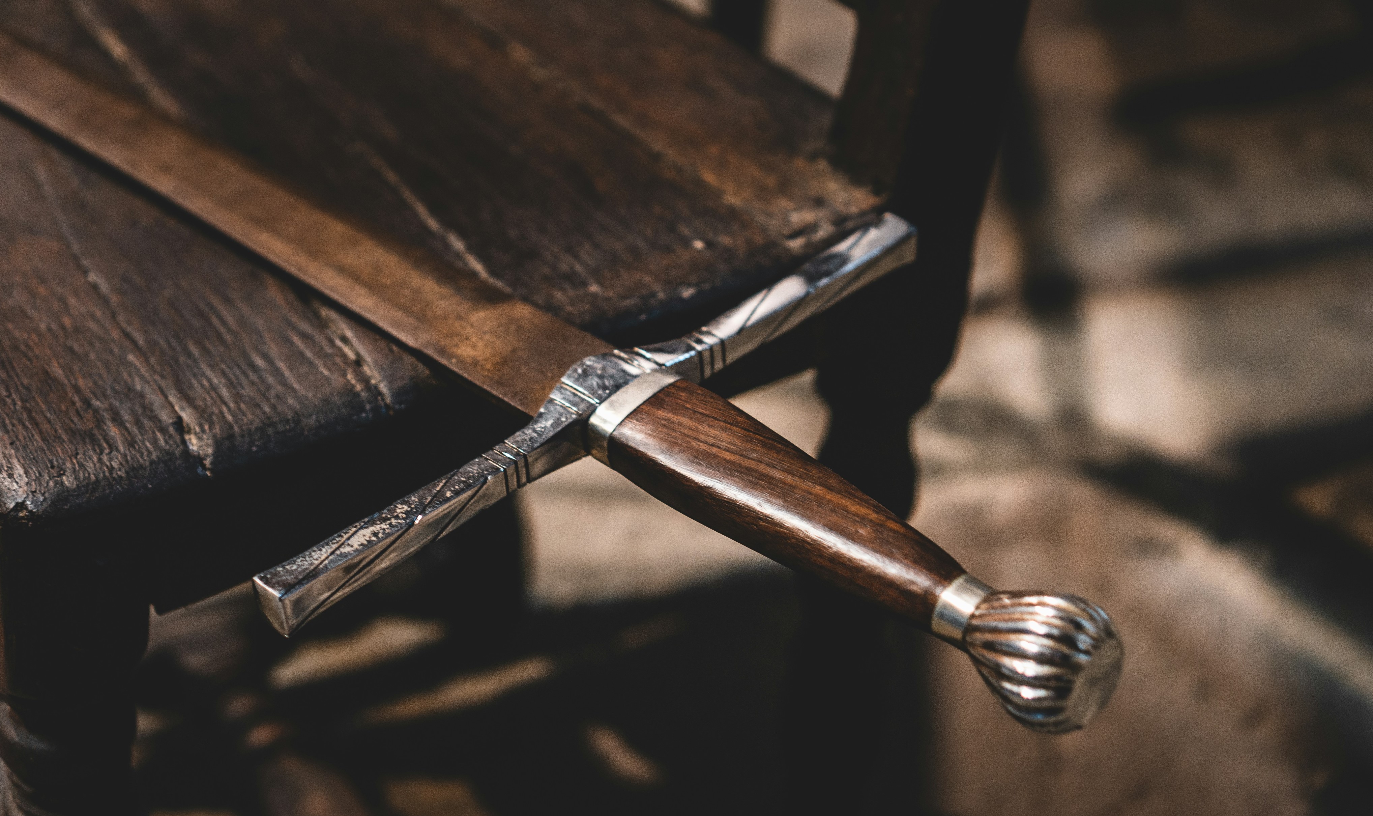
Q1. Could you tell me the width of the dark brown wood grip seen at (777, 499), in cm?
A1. around 3.0 cm

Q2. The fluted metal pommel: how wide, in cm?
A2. around 4.0 cm

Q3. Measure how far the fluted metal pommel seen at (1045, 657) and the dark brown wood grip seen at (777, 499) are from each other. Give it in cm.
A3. around 8.5 cm

